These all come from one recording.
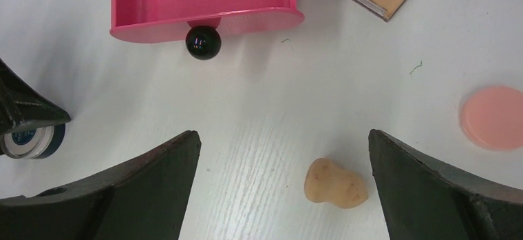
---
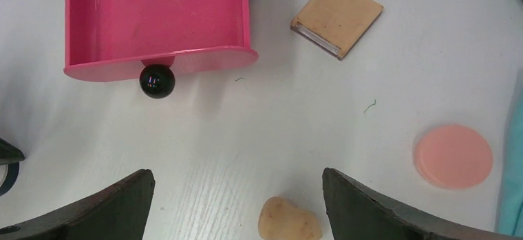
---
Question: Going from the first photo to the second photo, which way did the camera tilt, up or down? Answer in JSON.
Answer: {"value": "up"}

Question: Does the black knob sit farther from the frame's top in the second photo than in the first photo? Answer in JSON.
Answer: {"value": "yes"}

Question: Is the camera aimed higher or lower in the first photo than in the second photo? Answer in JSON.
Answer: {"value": "lower"}

